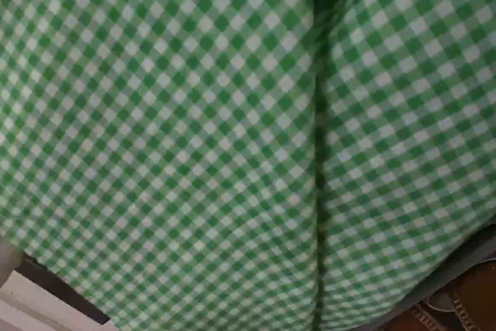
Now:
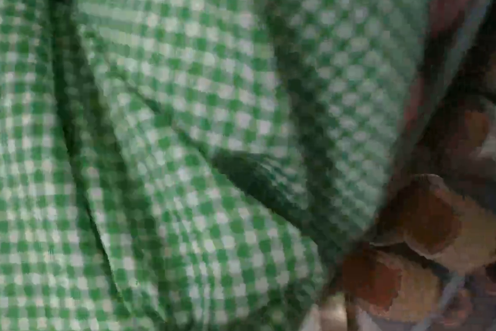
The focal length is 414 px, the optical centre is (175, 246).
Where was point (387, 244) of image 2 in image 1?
[440, 310]
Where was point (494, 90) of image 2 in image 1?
out of view
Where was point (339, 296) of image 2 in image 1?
out of view
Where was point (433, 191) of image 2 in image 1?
out of view
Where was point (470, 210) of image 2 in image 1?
out of view
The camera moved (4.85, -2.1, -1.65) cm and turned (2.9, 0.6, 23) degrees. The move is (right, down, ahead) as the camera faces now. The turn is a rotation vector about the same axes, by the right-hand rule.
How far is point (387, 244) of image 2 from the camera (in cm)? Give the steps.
Match in image 1: (440, 310)
Lens distortion: too large to triangulate
Estimated depth ≈ 39.8 cm
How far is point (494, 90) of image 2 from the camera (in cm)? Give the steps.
Match in image 1: out of view, so can't triangulate
Estimated depth ≈ 33.4 cm
